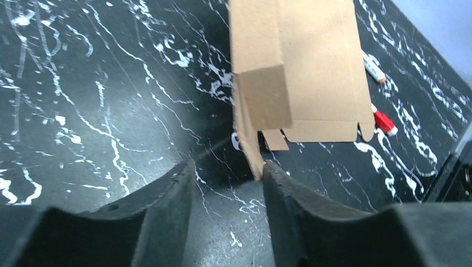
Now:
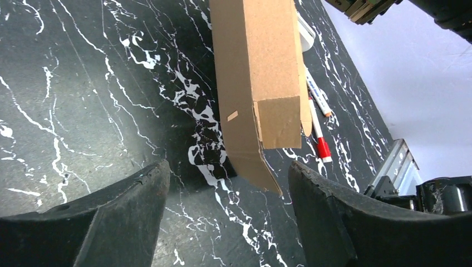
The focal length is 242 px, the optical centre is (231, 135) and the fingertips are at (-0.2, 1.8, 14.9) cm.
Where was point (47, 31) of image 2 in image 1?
[95, 52]
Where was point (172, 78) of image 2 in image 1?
[206, 71]
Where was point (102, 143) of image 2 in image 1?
[152, 140]
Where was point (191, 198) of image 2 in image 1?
[240, 182]
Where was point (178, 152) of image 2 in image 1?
[222, 140]
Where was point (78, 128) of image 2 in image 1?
[130, 129]
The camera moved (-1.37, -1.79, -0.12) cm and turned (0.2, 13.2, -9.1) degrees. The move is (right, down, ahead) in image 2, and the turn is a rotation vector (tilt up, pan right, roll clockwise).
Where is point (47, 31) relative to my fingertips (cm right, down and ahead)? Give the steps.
Match in image 1: (95, 52)
Lens distortion: small
Corrected for the turn = (95, 52) rotated by (-0.2, -13.2, 9.1) degrees = (28, 10)
Shift in y = 10 - 31 = -21 px
Pixels from centre = 10 - 135 = -125 px
Depth = (focal length * move down - pixels from centre * move ahead) / shift = (242 * (-1.79) - (-125) * (-0.12)) / (-21) = (-433.18 - 15) / (-21) = -448.18 / (-21) = 21.3 cm
Right of the camera ≈ -16.5 cm
Down from the camera ≈ -9.3 cm
From the fingertips = (right, down, depth) - fingertips = (-16.5, -9.3, 21.3) - (-0.2, 1.8, 14.9) = (-16.3, -11.1, 6.4) cm
If I closed now, would that point be between the fingertips? no
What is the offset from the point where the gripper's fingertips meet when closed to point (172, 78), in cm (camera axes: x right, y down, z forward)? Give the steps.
Match in image 1: (206, 71)
Lens distortion: small
Corrected for the turn = (206, 71) rotated by (-0.2, -13.2, 9.1) degrees = (159, 61)
Shift in y = 61 - 78 = -17 px
Pixels from centre = 61 - 135 = -74 px
Depth = (focal length * move down - pixels from centre * move ahead) / shift = (242 * (-1.79) - (-74) * (-0.12)) / (-17) = (-433.18 - 8.88) / (-17) = -442.06 / (-17) = 26.0 cm
Right of the camera = (x - centre x) * depth / focal length = (172 - 231) * 26.0 / 242 = -6.3 cm
Down from the camera = (y - centre y) * depth / focal length = (78 - 135) * 26.0 / 242 = -6.1 cm
From the fingertips = (right, down, depth) - fingertips = (-6.3, -6.1, 26.0) - (-0.2, 1.8, 14.9) = (-6.1, -7.9, 11.1) cm
If I closed now, would that point be between the fingertips? no
